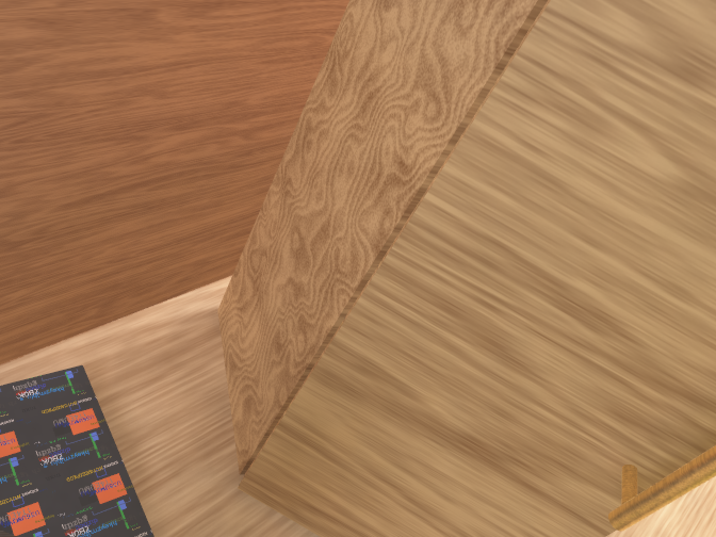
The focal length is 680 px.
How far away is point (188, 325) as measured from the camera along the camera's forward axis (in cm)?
62.9

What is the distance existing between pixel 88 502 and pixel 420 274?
0.303 metres

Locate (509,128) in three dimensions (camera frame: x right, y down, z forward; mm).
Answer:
(65, -60, 297)

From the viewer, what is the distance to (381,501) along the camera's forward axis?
0.486m

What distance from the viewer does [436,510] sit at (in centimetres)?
47.3

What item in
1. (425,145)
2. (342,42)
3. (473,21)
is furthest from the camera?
(342,42)

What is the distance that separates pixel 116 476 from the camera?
0.497m

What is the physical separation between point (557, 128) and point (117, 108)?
1.545 feet

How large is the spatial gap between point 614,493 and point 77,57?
517 mm

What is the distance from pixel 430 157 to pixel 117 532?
34.5 cm

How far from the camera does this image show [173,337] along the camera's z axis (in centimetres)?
61.3

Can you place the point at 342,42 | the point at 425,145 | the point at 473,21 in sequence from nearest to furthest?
the point at 473,21 < the point at 425,145 < the point at 342,42

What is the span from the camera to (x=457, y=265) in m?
0.347

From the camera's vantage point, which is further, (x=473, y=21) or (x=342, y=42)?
(x=342, y=42)

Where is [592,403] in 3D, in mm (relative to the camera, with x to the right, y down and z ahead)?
(126, 72, 373)

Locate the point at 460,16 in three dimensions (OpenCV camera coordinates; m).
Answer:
(0.048, -0.119, 0.325)

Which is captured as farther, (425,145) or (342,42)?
(342,42)

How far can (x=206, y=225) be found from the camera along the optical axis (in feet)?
2.943

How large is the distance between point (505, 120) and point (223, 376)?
15.60 inches

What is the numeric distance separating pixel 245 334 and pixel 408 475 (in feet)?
0.623

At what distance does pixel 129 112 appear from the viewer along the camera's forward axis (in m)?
0.646

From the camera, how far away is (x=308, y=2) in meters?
0.710
